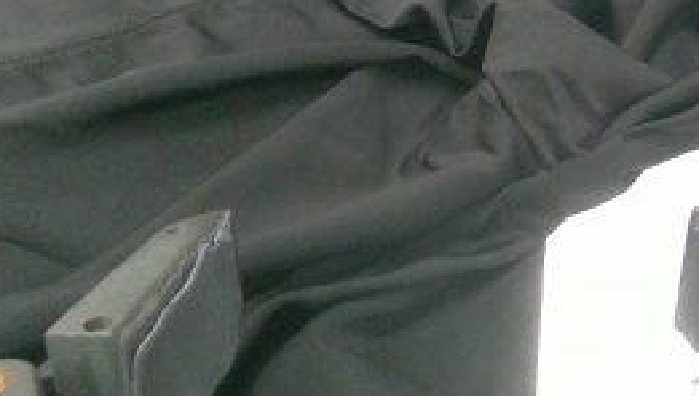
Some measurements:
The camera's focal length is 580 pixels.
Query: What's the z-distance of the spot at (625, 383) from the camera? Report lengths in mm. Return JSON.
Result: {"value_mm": 143}
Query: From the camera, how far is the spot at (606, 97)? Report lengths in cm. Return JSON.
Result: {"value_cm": 17.2}
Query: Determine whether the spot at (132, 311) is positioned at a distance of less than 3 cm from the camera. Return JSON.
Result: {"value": false}
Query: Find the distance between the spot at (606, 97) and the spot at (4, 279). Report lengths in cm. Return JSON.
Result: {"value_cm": 17.5}
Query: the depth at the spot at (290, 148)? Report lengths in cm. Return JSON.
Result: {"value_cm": 18.1}
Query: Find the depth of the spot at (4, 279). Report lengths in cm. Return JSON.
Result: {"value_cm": 15.6}
